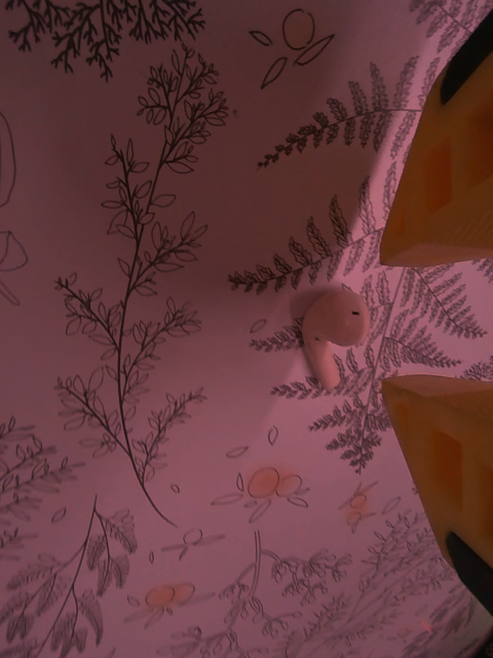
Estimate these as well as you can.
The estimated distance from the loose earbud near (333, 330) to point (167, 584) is 0.109 metres.
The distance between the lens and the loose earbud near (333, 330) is 0.110 metres.
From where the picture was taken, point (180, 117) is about 0.085 metres away.
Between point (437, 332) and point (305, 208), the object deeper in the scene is point (437, 332).
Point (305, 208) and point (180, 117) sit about 0.036 metres from each other.
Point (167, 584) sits 0.141 metres from the camera.
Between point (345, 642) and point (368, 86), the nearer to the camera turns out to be point (368, 86).
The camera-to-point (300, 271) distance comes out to 0.107 metres.
